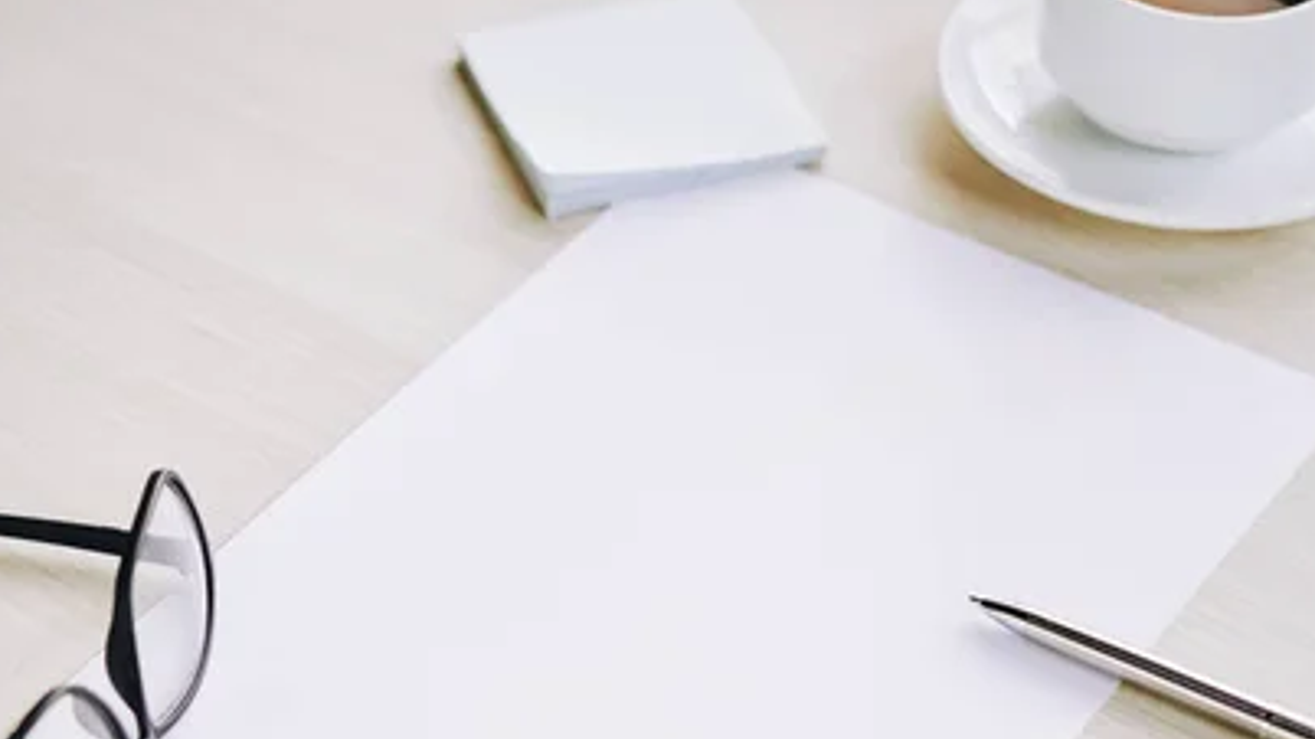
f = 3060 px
**Question:** Taking depth into account, what's the distance between the silver pen at (1264, 721) and the blank sheet of paper at (718, 557)?
**Answer:** 0.144 m

**Question:** Which lies at a shorter distance from the camera: the silver pen at (1264, 721) or the stack of white notepaper?
**Answer:** the silver pen

**Question:** Depth to the blank sheet of paper at (718, 557), please.
**Answer:** 0.786 m

**Question:** How long is the stack of white notepaper please?
**Answer:** 0.095 m

